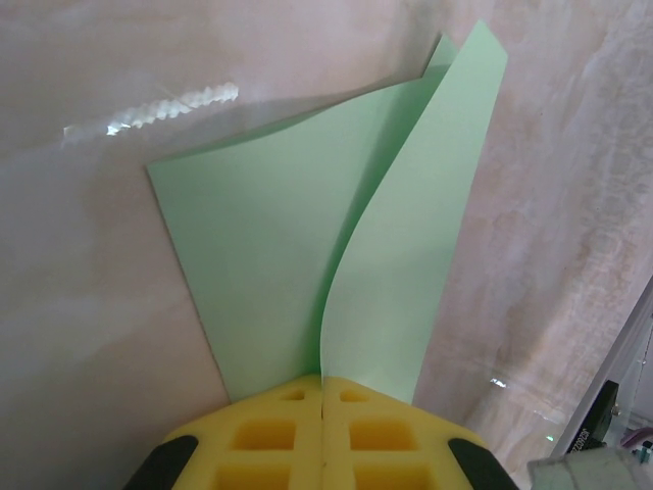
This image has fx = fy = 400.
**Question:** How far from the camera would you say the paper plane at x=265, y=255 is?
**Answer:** 73 millimeters

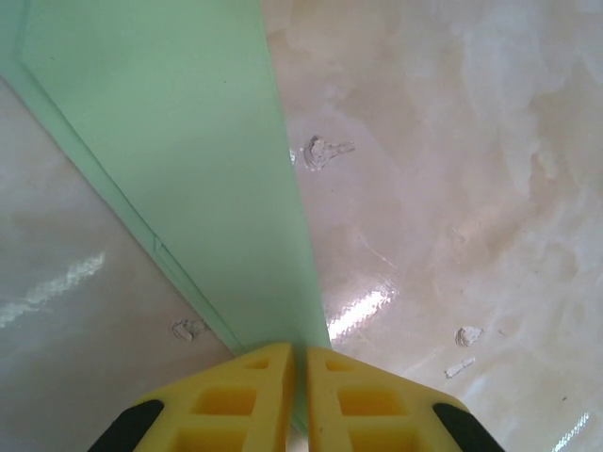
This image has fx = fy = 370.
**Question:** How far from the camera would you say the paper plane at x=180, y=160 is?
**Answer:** 83 millimeters

